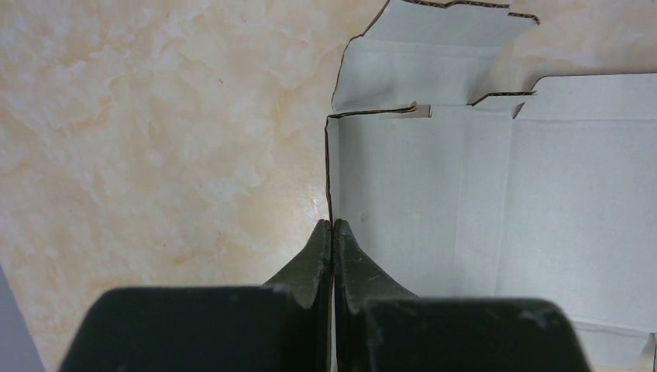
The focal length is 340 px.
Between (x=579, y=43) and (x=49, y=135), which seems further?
(x=49, y=135)

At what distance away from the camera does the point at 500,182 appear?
0.594 feet

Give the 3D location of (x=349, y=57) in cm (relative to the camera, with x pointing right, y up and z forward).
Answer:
(0.8, 6.8, 17.7)

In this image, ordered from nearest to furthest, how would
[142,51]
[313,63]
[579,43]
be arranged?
[579,43]
[313,63]
[142,51]

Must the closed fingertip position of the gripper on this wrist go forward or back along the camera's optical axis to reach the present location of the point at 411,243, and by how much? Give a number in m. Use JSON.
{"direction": "forward", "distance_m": 0.046}

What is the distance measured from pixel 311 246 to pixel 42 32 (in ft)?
0.998

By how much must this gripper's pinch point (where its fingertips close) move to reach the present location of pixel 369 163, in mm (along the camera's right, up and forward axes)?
(19, 32, 35)

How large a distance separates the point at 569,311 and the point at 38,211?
438 millimetres

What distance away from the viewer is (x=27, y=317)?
36.5cm

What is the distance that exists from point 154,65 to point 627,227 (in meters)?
0.306

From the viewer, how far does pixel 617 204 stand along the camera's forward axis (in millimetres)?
168

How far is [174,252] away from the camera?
0.274 meters

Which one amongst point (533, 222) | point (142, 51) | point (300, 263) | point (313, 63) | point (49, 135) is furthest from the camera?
point (49, 135)

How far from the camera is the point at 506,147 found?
17.6cm

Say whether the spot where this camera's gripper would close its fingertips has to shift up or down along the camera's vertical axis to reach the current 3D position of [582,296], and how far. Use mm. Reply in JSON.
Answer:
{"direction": "down", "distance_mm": 41}

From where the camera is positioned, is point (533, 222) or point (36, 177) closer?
point (533, 222)

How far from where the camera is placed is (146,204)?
27.1 centimetres

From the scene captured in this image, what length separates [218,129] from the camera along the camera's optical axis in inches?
9.17

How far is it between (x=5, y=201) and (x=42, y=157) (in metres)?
0.084

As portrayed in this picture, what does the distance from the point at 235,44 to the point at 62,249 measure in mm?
271

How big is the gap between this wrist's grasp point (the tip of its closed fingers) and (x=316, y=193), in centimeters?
7.5

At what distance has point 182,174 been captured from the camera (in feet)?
0.827

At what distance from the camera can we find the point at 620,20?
15.3 cm

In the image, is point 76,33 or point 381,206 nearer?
point 381,206

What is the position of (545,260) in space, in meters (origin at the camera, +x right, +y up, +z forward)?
(0.117, -0.041, 0.184)

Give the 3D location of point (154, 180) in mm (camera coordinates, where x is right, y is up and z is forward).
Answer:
(-141, 4, 262)

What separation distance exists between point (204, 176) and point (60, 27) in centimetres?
16.3
